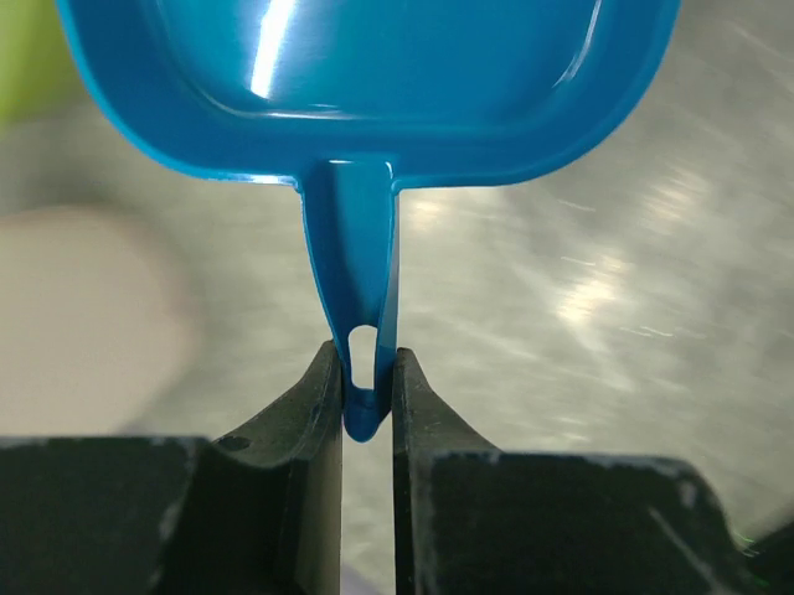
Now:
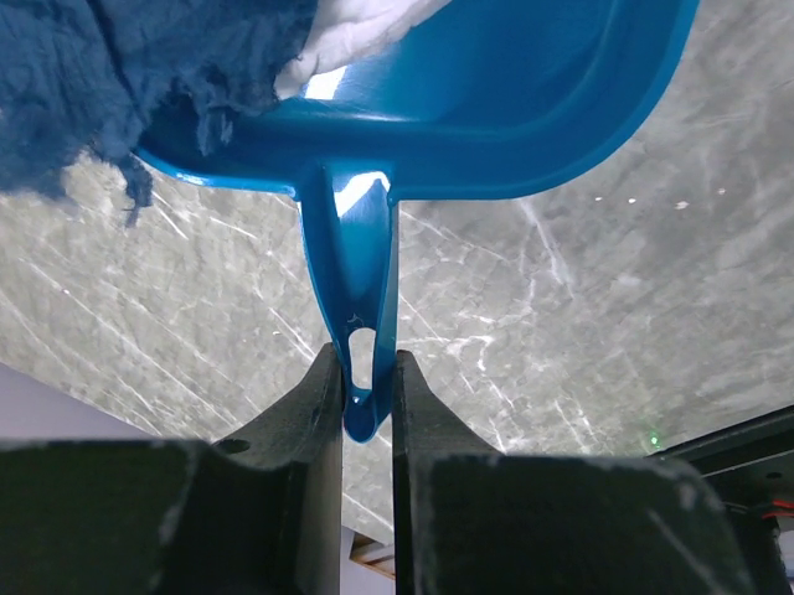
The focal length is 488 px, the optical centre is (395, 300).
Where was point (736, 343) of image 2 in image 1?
[775, 435]
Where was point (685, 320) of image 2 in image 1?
[728, 416]
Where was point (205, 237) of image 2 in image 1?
hidden
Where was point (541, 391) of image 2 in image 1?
hidden
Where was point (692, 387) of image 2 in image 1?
[755, 476]
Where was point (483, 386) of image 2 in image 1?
hidden
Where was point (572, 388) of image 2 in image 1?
hidden
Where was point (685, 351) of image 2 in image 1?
[737, 443]
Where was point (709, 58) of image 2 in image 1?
[687, 255]
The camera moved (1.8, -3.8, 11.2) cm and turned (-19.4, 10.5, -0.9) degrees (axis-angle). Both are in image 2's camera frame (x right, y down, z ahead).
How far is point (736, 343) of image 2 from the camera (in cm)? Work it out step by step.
Match in image 1: (775, 435)
Lens distortion: small
Corrected for the turn = (775, 435) rotated by (19.4, -10.5, 0.9) degrees = (638, 265)
Disparity in x = 638 - 736 = -98 px
Pixels from centre = 638 - 395 = 243 px
Depth = (focal length * move right - pixels from centre * move ahead) / disparity = (488 * 1.8 - 243 * 11.2) / (-98) = (878.4 - 2721.6) / (-98) = -1843.2 / (-98) = 18.8 cm
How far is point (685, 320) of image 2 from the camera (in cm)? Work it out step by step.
Match in image 1: (728, 416)
Lens distortion: small
Corrected for the turn = (728, 416) rotated by (19.4, -10.5, 0.9) degrees = (604, 249)
Disparity in x = 604 - 685 = -81 px
Pixels from centre = 604 - 395 = 209 px
Depth = (focal length * move right - pixels from centre * move ahead) / disparity = (488 * 1.8 - 209 * 11.2) / (-81) = (878.4 - 2340.8) / (-81) = -1462.4 / (-81) = 18.1 cm
